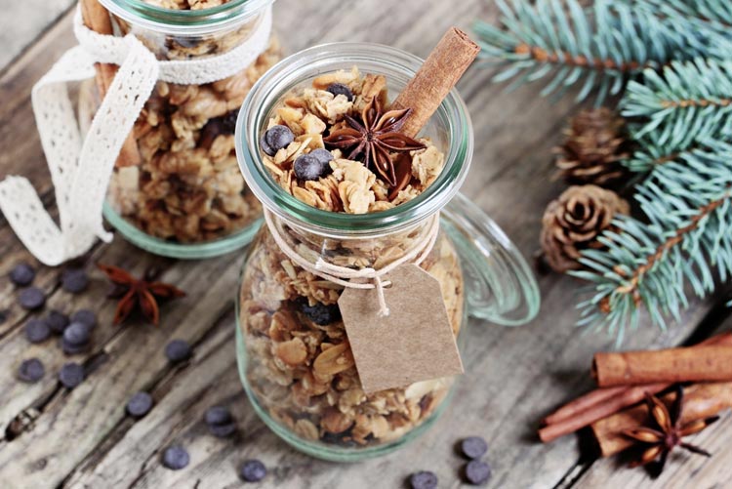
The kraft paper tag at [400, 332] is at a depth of 17.9 in.
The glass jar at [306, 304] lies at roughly 17.6 in from the camera.
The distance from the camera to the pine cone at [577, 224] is 21.4 in.
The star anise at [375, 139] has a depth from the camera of 16.7 in.
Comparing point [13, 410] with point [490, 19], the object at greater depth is point [490, 19].
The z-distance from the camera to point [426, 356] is 18.1 in.
